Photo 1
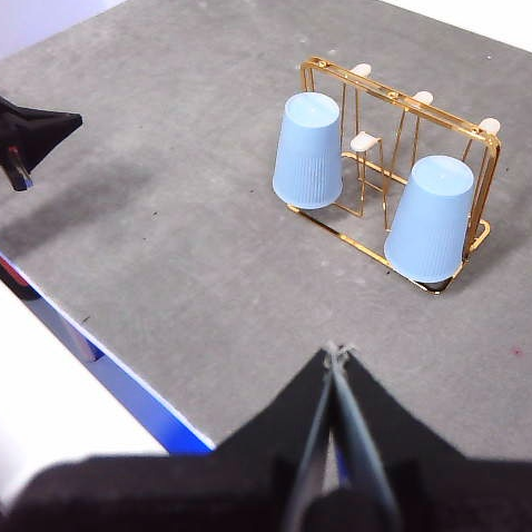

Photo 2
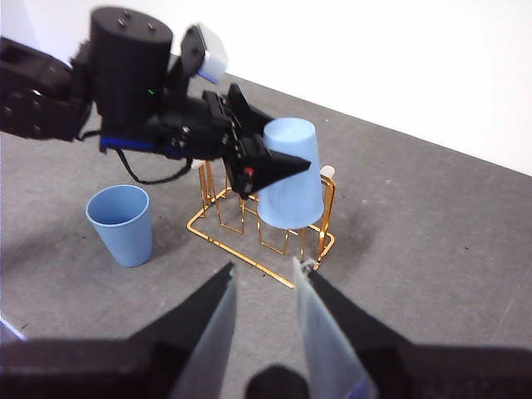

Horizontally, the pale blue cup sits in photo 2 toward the left.
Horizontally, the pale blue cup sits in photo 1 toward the right.
